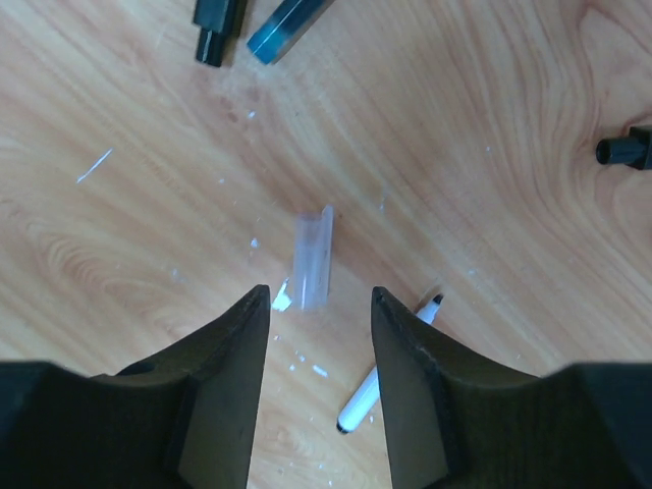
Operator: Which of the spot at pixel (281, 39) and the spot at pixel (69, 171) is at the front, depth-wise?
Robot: spot at pixel (281, 39)
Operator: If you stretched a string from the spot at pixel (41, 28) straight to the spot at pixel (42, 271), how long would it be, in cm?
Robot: 10.4
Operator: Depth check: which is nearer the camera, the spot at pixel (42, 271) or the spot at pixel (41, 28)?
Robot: spot at pixel (41, 28)
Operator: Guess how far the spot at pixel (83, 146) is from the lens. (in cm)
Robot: 15.5
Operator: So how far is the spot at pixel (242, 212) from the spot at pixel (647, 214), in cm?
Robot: 15.2
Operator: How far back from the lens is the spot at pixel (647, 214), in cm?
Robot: 14.3
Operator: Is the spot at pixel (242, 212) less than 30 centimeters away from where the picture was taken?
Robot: Yes.
